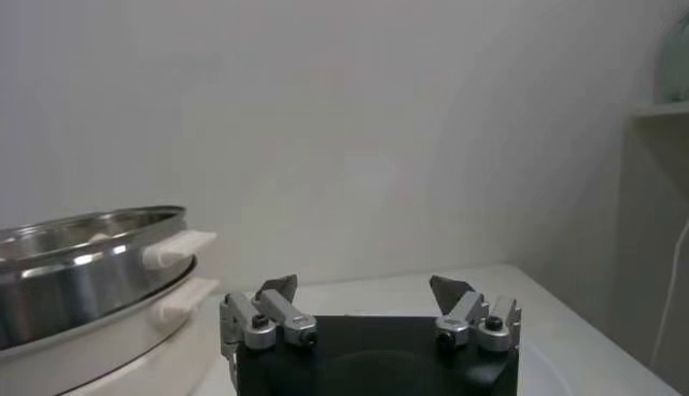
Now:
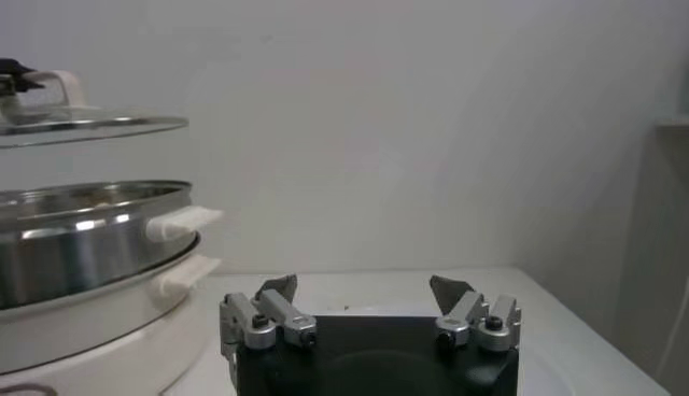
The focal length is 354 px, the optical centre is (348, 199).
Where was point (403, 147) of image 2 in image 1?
[391, 155]
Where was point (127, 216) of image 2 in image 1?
[124, 247]
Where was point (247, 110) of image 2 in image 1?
[235, 130]
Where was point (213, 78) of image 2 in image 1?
[200, 100]
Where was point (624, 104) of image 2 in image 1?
[603, 99]
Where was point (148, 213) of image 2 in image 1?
[143, 242]
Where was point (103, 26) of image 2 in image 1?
[90, 58]
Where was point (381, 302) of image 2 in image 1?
[380, 310]
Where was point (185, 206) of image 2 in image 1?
[180, 231]
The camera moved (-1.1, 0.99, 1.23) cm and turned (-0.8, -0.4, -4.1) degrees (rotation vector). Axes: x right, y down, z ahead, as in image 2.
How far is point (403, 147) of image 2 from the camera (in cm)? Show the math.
Same point in image 1: (391, 155)
Lens distortion: small
With the camera's turn undone = (391, 155) rotated by (0.8, 0.4, 4.1) degrees = (397, 153)
Parallax in x = 397 − 403 = -6 px, too small to triangulate
Estimated depth ≈ 68.3 cm
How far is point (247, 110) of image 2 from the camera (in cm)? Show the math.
Same point in image 1: (235, 130)
Lens distortion: small
With the camera's turn undone = (235, 130) rotated by (0.8, 0.4, 4.1) degrees = (243, 117)
Parallax in y = 117 − 110 = 7 px, too small to triangulate
Estimated depth ≈ 67.9 cm
